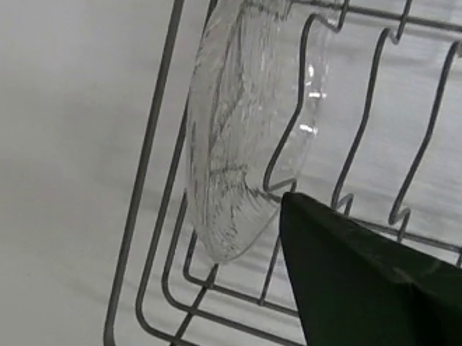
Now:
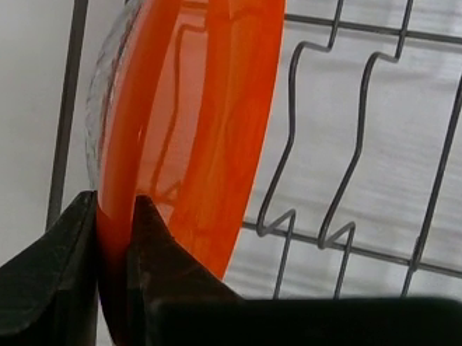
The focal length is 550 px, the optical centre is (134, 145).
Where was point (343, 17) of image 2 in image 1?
[411, 13]
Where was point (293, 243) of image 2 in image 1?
hidden
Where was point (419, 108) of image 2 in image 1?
out of view
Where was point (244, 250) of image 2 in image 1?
hidden
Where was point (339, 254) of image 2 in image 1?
hidden
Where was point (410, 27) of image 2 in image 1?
out of view
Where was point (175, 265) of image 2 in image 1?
on the gripper
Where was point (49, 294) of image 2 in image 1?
on the gripper
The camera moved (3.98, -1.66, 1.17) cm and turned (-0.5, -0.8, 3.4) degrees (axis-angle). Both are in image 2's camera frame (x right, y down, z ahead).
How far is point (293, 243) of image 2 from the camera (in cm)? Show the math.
Match in image 1: hidden, so can't triangulate
Depth by eye ≈ 30.6 cm
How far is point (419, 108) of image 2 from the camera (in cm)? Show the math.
Match in image 1: out of view, so can't triangulate
Depth by eye ≈ 27.8 cm
